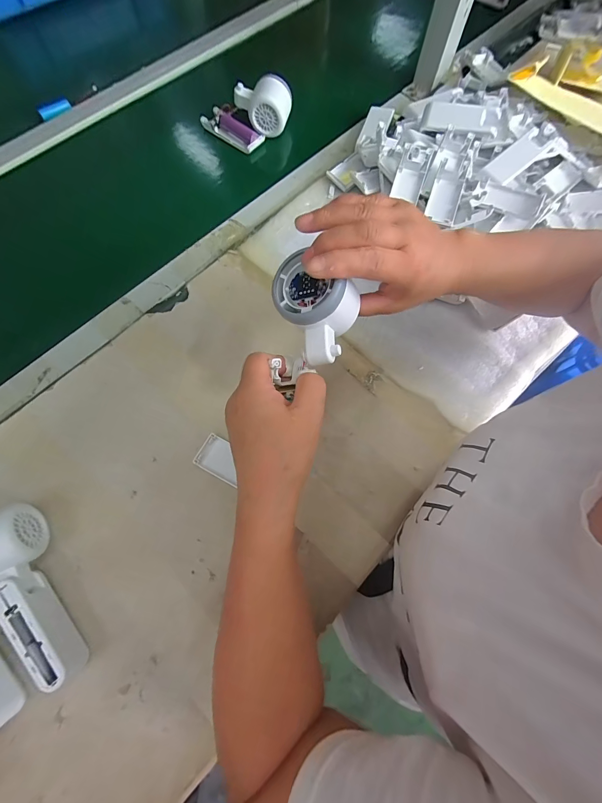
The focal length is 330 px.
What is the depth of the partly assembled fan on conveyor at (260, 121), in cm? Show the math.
Edges: (221, 140), (286, 81)
True size: about 13.1 cm
Apparent size = sqrt((286 - 221)^2 + (140 - 81)^2) = 88 px
Depth = focal length * true size / apparent size = 330 * 13.1 / 88 = 49.1 cm
